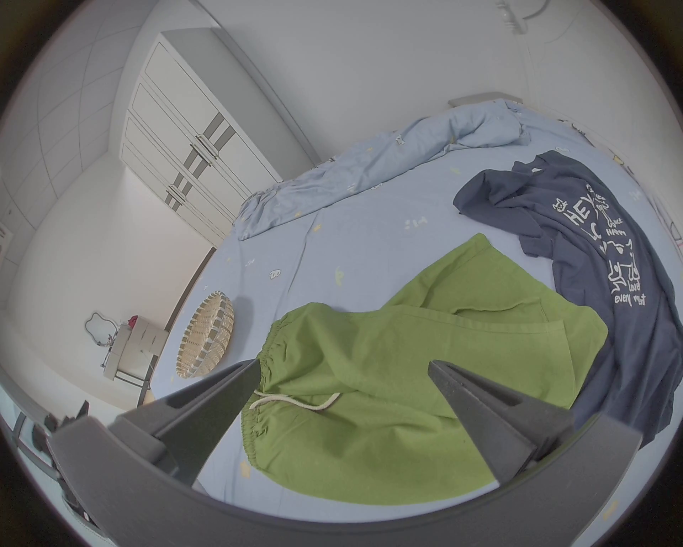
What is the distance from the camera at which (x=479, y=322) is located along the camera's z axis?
0.636 ft

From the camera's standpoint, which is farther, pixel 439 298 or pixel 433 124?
pixel 433 124

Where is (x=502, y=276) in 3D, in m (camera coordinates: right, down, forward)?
(0.234, 0.003, 0.215)

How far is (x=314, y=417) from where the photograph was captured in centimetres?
21.0

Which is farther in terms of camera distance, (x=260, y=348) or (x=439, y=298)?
(x=260, y=348)

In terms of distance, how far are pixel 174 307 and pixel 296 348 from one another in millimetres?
3987

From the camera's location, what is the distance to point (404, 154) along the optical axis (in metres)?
0.50

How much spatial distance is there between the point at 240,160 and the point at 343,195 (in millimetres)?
996

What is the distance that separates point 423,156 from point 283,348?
635 mm

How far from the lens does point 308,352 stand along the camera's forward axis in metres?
0.26

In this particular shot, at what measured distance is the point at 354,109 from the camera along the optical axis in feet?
3.51

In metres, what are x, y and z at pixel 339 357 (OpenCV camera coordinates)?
(-0.002, 0.100, 0.212)

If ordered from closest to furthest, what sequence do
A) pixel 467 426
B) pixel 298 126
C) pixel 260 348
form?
pixel 467 426
pixel 260 348
pixel 298 126

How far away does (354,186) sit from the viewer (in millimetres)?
566

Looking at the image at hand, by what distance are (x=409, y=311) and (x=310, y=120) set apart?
1612mm

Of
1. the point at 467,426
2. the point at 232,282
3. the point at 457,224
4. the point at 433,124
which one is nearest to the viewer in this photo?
the point at 467,426

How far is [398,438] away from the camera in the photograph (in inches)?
6.27

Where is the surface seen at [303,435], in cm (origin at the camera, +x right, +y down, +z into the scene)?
(-4.4, 19.2, 17.4)

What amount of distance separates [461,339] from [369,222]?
33.9 centimetres

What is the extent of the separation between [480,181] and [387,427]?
15.90 inches

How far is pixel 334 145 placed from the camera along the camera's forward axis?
1339 millimetres

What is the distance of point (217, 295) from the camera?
0.52 meters
